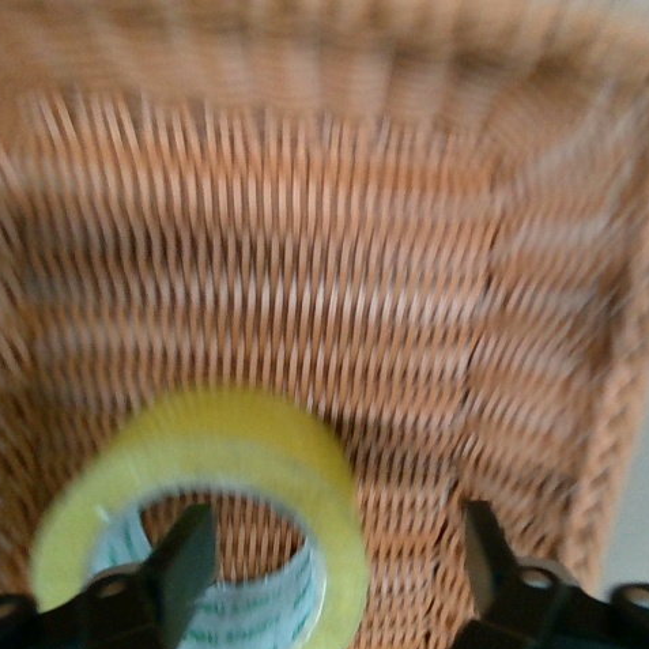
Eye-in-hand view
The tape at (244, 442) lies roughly 1.5in from the fingertips.
